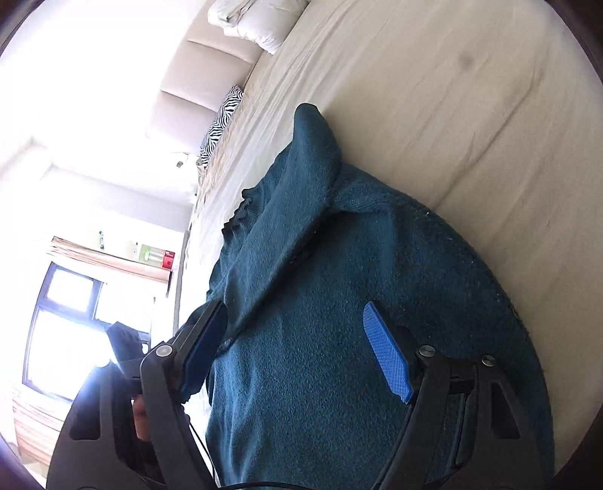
### does the surface at column 331, row 283 exceed 0.29 m in distance from the camera
No

### Is the surface at column 140, row 231 at a shallower depth than the surface at column 184, row 112?
No

### How much more depth does the surface at column 159, row 254 have than the surface at column 122, row 120?
1.15 m

### Find the distance between the surface at column 354, row 208 and the camera.
0.17 m

